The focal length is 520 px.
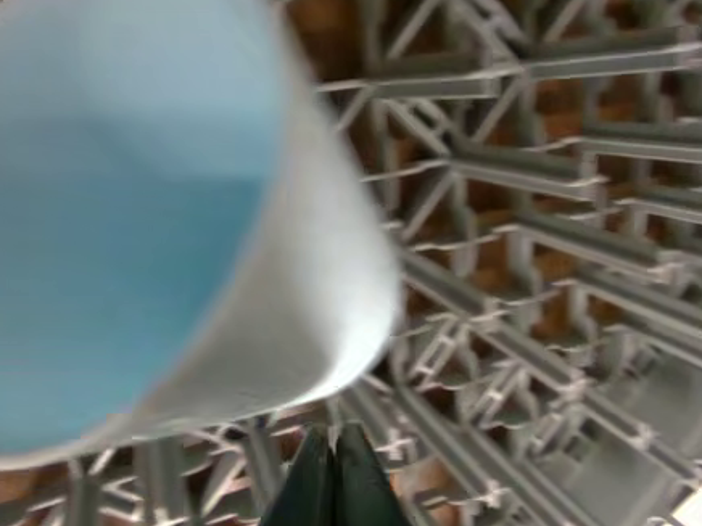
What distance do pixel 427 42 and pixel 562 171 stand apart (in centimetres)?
8.9

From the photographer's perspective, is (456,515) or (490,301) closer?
(490,301)

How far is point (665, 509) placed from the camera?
0.945 ft

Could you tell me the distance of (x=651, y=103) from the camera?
0.268 meters

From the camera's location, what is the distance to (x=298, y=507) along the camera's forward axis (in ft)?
0.211

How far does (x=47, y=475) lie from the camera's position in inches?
8.81

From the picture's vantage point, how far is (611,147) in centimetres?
24.7

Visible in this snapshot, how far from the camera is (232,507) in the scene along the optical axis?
24.8 cm

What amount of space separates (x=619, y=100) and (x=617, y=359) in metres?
0.153

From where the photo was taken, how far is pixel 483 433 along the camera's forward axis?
28.2 centimetres

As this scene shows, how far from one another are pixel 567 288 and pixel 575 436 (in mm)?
99

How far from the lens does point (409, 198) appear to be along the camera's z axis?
0.243m

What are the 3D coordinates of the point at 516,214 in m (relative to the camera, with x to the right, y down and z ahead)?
(0.083, -0.024, 0.264)

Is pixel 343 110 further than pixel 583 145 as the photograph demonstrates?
No

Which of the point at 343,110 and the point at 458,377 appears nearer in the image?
the point at 343,110

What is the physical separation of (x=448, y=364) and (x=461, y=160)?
0.106 metres

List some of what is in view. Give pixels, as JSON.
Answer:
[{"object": "light blue cup", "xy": [99, 217]}]

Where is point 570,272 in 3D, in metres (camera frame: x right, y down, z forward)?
(0.120, 0.005, 0.289)
